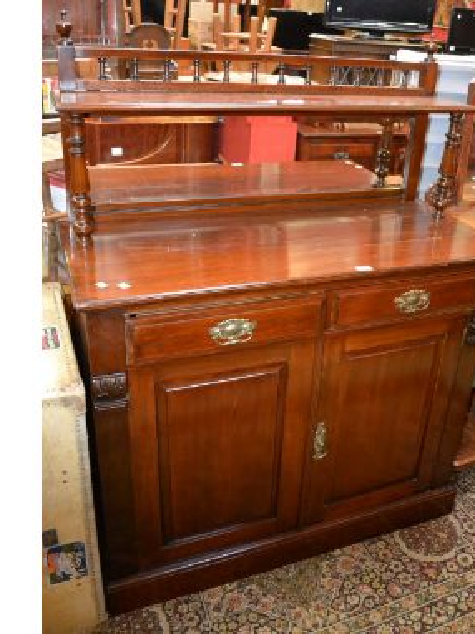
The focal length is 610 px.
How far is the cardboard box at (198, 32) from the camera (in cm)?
614.5
